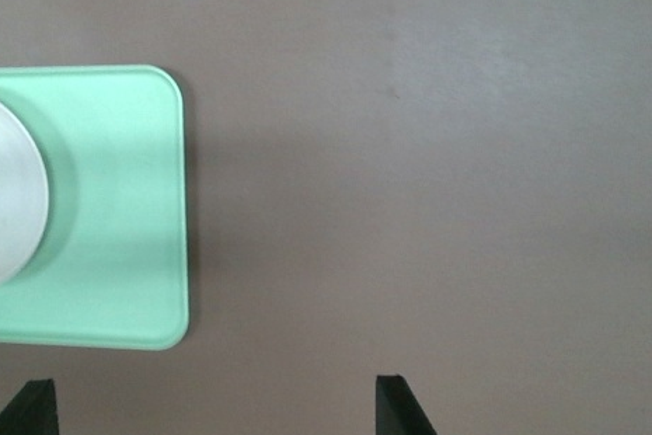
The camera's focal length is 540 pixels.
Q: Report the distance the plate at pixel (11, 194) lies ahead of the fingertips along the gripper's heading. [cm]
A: ~36.2 cm
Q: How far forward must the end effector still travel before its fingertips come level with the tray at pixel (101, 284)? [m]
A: ~0.353 m
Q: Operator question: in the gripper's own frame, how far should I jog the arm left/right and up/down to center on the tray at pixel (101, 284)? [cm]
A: 13.2 cm left / 7.3 cm down
